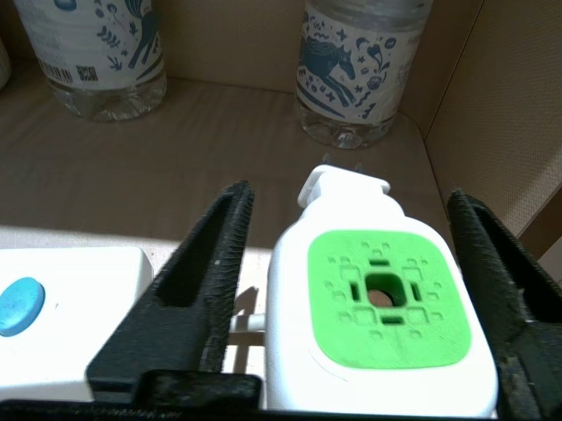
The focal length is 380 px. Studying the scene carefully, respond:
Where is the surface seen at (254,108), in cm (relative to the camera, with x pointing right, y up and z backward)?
(-1.7, 7.0, -26.5)

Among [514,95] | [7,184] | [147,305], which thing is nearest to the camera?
[147,305]

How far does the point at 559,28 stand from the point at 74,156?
0.772ft

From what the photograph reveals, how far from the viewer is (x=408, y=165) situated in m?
0.237

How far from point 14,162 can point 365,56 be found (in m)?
0.192

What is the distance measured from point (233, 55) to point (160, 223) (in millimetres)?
139

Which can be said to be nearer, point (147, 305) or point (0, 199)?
point (147, 305)

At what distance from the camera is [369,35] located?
18.7 centimetres

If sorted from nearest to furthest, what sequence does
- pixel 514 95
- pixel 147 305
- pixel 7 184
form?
pixel 147 305 < pixel 514 95 < pixel 7 184

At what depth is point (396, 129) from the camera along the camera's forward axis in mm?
262

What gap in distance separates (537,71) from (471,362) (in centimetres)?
12.8

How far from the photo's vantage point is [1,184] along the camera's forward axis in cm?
20.1

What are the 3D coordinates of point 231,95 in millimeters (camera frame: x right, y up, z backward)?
(-34, 81, -274)

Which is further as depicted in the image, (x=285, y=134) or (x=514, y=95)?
(x=285, y=134)

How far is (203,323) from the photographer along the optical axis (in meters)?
0.073

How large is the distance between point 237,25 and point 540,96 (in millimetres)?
184

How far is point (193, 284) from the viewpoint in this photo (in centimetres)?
8.6

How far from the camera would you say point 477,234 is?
0.305 feet

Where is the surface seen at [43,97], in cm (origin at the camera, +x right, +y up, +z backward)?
(-14.9, 7.1, -25.4)

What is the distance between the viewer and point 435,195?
0.719 feet

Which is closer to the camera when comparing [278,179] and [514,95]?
[514,95]

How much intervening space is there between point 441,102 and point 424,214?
0.082 metres

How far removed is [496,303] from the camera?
7.9 cm
